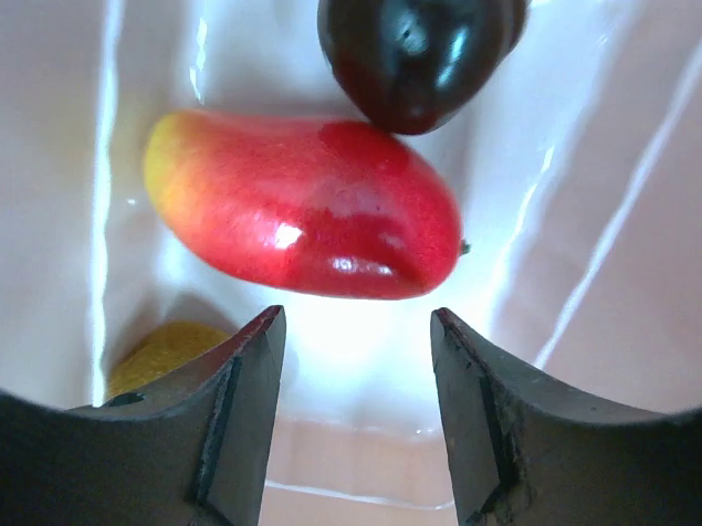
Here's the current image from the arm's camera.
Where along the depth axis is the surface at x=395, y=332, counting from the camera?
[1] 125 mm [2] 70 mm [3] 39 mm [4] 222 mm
4
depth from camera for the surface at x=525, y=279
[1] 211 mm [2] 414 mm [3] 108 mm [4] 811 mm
1
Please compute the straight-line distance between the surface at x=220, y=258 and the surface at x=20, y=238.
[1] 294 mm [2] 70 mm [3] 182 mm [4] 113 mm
2
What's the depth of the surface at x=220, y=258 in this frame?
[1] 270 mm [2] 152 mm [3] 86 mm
2
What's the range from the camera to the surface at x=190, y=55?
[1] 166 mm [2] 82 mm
1
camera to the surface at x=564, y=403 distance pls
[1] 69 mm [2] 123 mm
1
